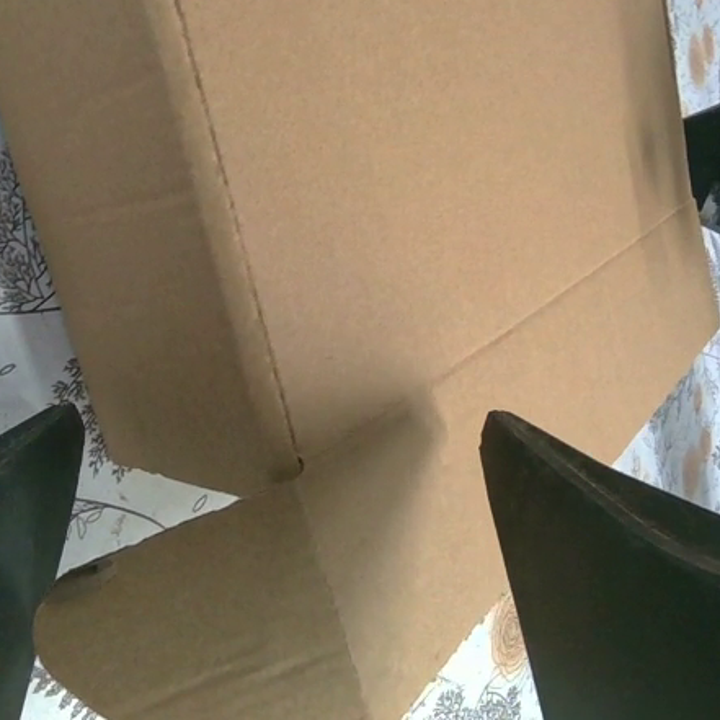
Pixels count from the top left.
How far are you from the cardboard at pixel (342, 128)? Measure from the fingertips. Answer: 2.5 in
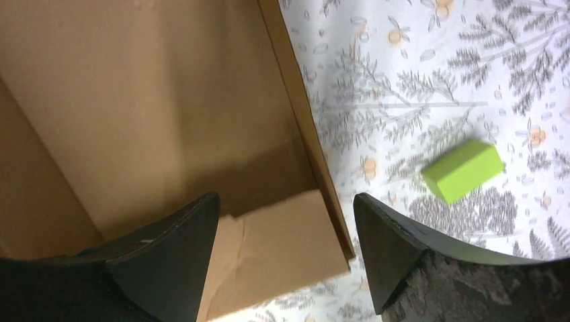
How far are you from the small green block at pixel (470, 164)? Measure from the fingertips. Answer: 6.1 in
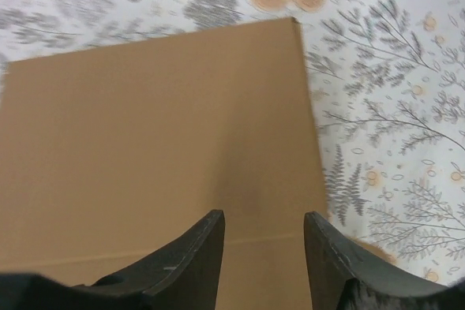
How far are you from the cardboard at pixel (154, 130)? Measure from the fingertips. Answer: 5.3 in
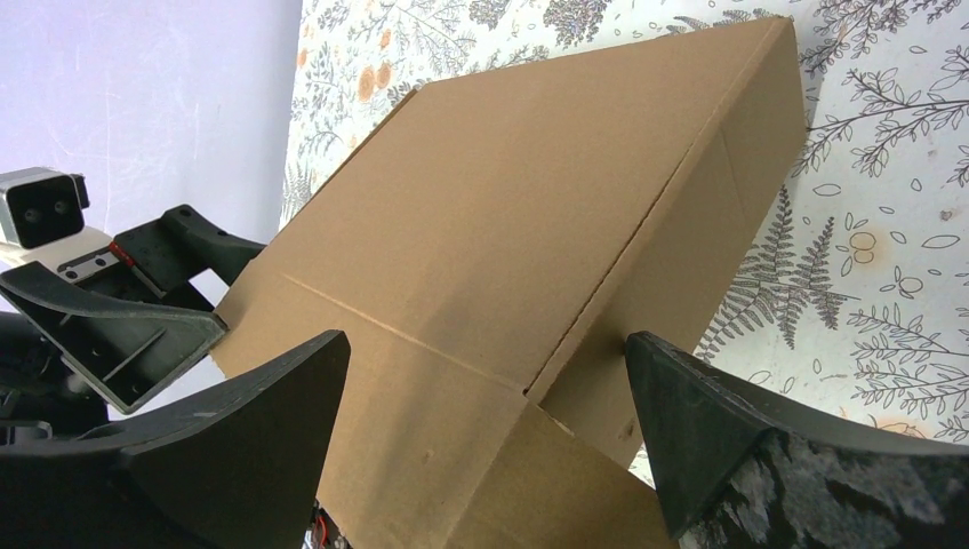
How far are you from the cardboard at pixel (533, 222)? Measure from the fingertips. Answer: 2.0 in
